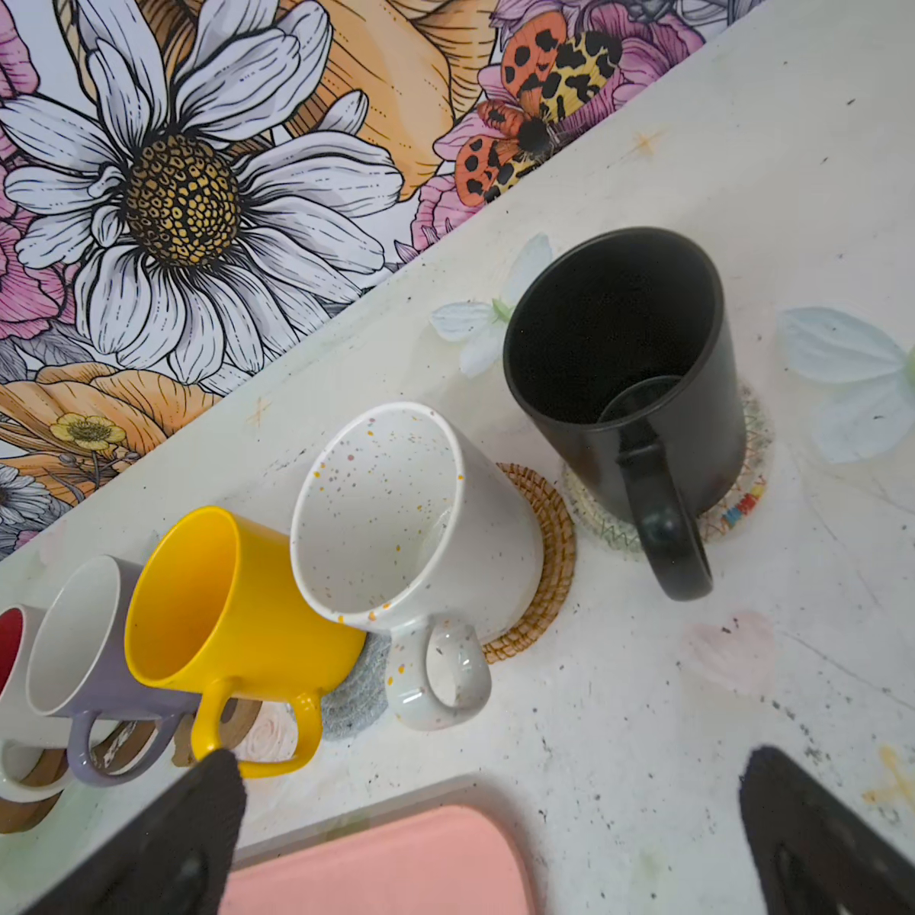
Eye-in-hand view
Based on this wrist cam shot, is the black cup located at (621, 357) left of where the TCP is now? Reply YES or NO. NO
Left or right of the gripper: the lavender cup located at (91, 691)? left
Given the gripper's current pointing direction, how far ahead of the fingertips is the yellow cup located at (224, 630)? 11.3 centimeters
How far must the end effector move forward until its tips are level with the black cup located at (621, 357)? 18.1 centimeters
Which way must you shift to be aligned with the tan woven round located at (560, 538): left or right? right
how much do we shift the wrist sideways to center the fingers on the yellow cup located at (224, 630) 11.4 centimeters to the left
